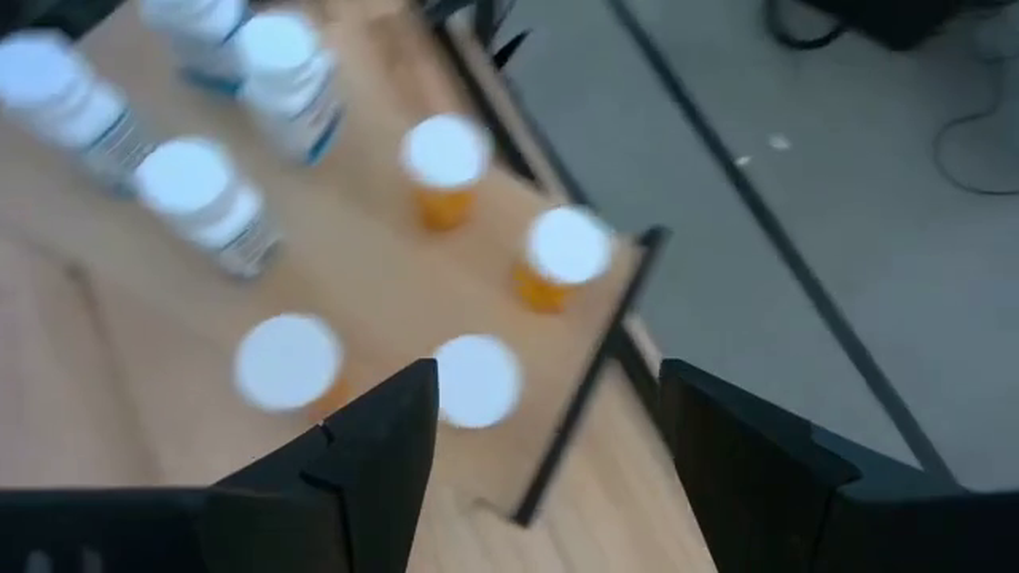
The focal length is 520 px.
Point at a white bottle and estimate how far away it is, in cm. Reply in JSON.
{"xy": [196, 191], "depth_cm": 23.8}
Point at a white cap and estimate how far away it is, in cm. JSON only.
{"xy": [288, 360], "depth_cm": 23.5}
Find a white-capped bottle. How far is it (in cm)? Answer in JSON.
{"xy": [61, 102], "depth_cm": 24.7}
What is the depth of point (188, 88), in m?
0.347
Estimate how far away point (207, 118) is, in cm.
34.1
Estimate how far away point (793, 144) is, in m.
1.736
